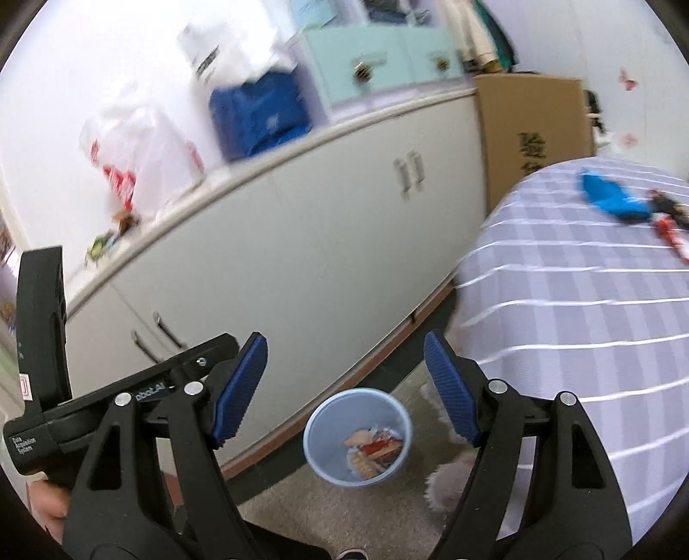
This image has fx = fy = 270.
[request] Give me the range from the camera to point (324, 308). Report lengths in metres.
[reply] around 0.695 m
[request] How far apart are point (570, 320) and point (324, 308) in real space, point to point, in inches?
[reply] around 24.3 in
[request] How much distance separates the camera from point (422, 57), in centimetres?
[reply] around 71.8 cm
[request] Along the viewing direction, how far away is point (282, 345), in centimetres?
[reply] around 64.9 cm
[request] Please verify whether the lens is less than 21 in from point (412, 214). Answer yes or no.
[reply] no
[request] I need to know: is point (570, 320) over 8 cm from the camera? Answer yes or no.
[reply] yes
